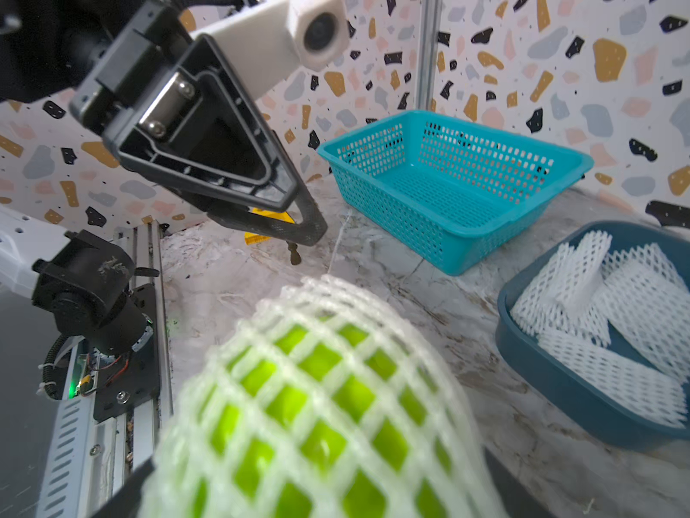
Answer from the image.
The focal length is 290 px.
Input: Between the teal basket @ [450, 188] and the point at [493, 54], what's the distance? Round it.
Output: Approximately 11 inches
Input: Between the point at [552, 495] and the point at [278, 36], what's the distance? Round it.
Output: Approximately 15 inches
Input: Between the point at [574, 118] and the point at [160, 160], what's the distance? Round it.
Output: Approximately 26 inches
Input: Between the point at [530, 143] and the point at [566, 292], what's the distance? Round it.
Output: Approximately 10 inches
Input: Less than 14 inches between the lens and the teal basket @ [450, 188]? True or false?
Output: False
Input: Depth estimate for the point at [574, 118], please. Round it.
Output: Approximately 22 inches
